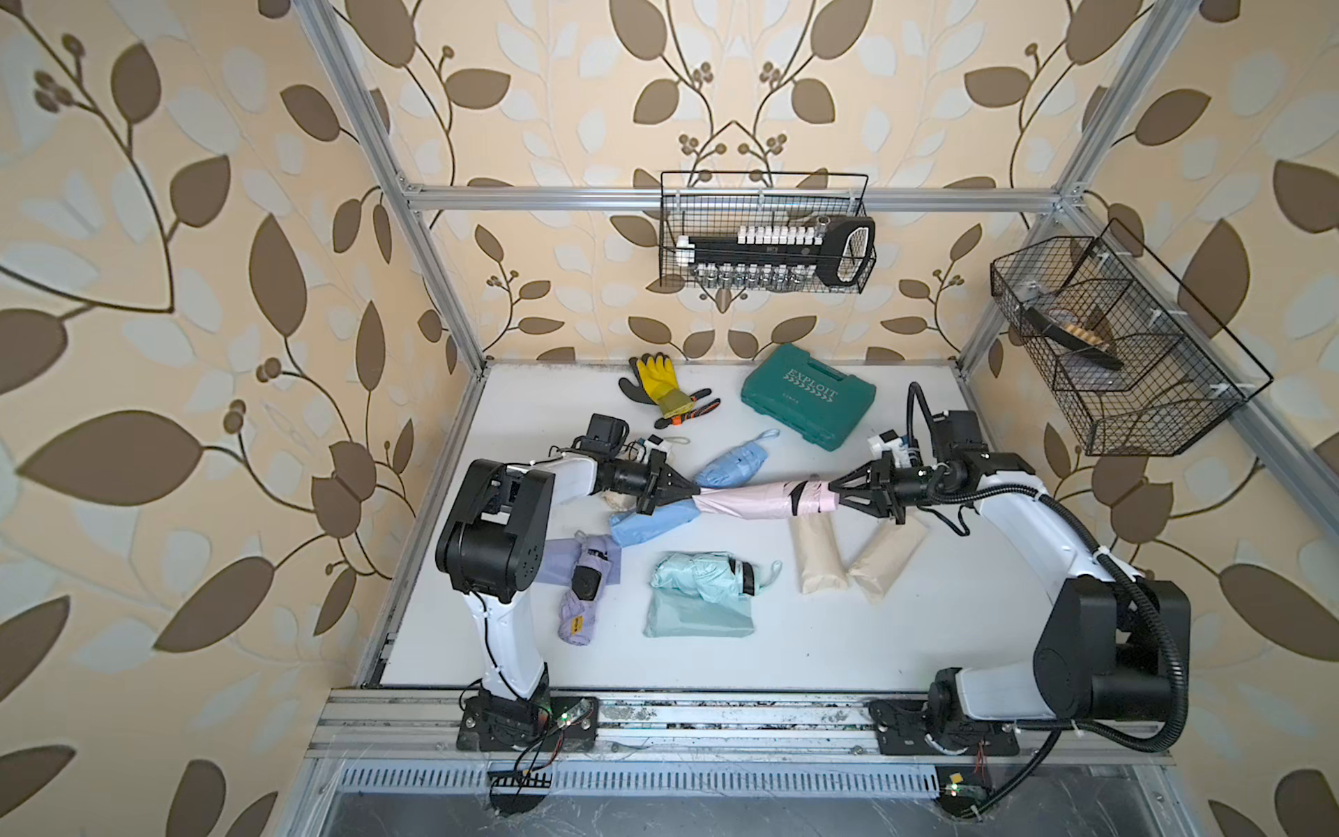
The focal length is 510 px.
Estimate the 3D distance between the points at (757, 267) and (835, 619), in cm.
61.3
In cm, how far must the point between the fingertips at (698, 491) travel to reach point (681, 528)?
10.3
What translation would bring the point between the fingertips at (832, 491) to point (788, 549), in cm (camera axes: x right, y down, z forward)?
-4.9, 12.3, 11.2
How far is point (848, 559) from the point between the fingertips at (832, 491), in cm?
17.8
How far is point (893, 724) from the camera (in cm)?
74.9
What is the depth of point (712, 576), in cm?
85.4
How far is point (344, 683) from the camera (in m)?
0.823
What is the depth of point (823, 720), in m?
0.766
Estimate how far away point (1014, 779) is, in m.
0.701
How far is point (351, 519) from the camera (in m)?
0.844
